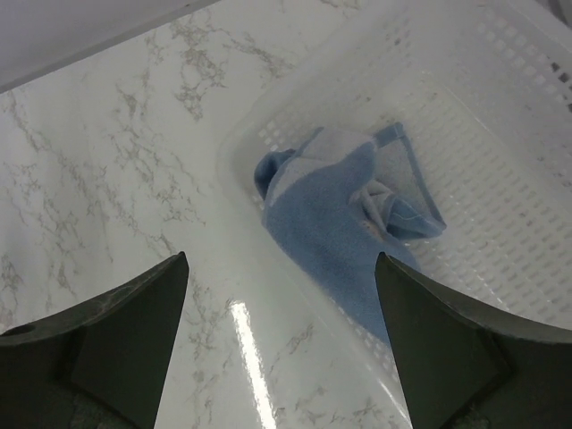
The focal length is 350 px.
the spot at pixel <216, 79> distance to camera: 41.3 centimeters
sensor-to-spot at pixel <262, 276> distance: 38.0 centimeters
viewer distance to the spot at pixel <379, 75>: 34.2 centimeters
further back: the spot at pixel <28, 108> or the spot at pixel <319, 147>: The spot at pixel <28, 108>
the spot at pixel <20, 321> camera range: 43.8 centimeters
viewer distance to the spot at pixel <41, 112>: 46.1 centimeters
